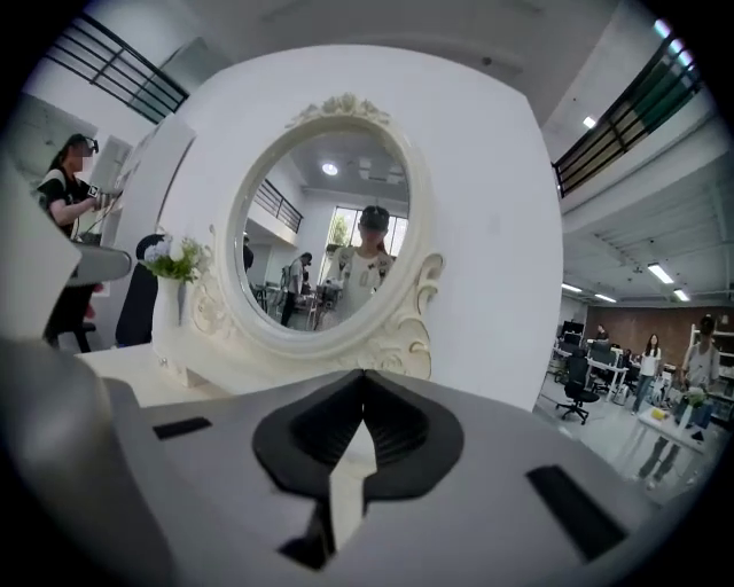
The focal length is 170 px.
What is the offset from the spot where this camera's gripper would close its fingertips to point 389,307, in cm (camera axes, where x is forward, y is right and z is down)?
(21.4, 5.1, -1.6)

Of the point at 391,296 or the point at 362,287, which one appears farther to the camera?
the point at 362,287

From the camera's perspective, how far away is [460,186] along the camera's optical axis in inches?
13.45

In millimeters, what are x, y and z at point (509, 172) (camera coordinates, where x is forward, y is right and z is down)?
(333, 387, -311)

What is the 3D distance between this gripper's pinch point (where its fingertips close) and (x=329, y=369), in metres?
0.271

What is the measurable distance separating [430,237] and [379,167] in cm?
22.8

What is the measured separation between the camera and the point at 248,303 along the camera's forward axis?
39.0 cm

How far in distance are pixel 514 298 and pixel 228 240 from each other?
0.729 metres

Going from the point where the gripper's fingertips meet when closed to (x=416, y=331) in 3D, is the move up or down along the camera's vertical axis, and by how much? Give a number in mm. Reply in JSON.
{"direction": "down", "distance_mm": 31}

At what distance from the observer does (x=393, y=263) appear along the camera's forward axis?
1.140 ft

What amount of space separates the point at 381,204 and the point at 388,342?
0.985 feet

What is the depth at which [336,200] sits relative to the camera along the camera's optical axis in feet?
1.282

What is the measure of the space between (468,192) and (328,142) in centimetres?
39.3

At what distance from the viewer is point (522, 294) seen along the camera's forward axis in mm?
327

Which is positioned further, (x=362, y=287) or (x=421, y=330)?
(x=362, y=287)

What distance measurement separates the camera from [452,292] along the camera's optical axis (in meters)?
0.340

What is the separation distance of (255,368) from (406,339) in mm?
364

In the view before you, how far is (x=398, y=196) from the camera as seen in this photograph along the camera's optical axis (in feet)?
1.206

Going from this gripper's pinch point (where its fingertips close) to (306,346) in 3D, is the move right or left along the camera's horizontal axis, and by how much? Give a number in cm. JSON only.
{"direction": "left", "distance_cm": 11.3}

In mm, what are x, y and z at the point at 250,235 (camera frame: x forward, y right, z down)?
(408, -310, -142)

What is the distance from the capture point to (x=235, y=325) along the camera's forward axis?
0.375 m

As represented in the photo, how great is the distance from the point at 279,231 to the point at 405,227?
0.309 m

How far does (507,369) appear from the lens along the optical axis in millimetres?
323

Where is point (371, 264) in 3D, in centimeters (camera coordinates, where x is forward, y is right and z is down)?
(36.4, 1.1, -5.1)
